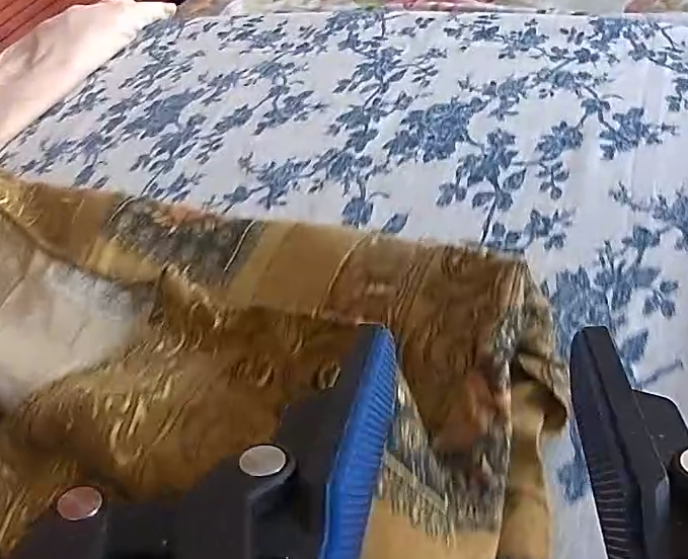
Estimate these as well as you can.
Figure out whether the point at (592, 240) or the point at (3, 120) is nearer the camera.

the point at (592, 240)

What distance separates the point at (283, 36) from the camera?

51.2 cm

What's the depth of the point at (4, 38) in this frame?

99.4 cm

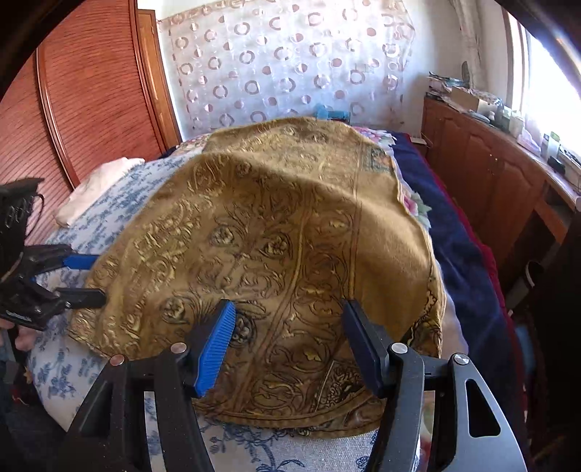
Figure out whether the point at (120, 198) or the point at (399, 73) is nearer the camera.

the point at (120, 198)

What distance separates the point at (166, 240) from the camera?

18.8 cm

What's the depth of the point at (133, 186) in this frame?

39.0 cm

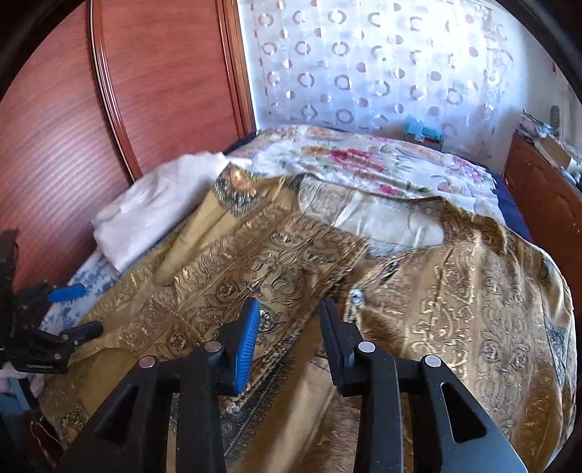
Figure out whether the point at (394, 172) or the point at (162, 210) is nearer the camera.

the point at (162, 210)

What distance separates the point at (406, 167) from the camera?

83.0 cm

What's the depth of the point at (130, 139) in this frame?

61.3 cm

